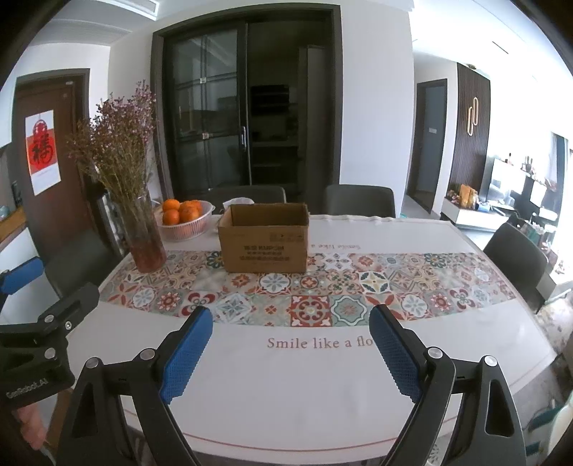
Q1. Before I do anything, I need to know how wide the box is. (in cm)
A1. 22.8

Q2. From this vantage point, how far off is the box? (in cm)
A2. 54.9

